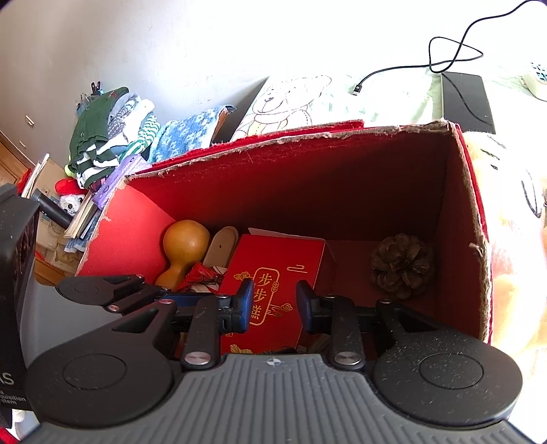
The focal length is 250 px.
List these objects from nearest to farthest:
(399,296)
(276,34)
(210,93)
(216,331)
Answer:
(216,331) < (399,296) < (276,34) < (210,93)

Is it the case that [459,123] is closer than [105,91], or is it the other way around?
[459,123]

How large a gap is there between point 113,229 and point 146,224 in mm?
43

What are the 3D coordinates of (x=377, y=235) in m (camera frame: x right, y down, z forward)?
(0.086, 0.011, 0.201)

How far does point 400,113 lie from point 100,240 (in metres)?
0.386

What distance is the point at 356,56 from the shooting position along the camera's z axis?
0.425 m

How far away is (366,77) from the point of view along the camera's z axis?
362mm

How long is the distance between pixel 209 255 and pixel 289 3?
0.486m

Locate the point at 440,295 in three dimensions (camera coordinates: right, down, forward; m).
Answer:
(0.108, 0.048, 0.135)

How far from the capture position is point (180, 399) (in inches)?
1.61

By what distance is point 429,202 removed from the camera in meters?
0.147

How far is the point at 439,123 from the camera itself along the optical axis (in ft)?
0.330

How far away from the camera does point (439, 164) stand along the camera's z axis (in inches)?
4.67

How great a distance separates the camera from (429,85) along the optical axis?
297 mm

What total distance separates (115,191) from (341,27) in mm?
487

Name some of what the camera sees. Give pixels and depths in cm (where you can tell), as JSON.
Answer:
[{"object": "red-white wrapper", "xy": [201, 273], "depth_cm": 22.5}, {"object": "pine cone", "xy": [400, 265], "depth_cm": 16.3}, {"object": "red cardboard storage box", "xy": [342, 178], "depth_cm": 15.7}, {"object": "wooden gourd", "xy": [184, 245], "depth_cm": 25.4}, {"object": "bear-print cloth", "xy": [291, 99], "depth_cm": 41.4}, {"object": "black cable", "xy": [454, 57]}]

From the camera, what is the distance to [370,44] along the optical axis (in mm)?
397

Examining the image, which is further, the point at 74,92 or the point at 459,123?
the point at 74,92
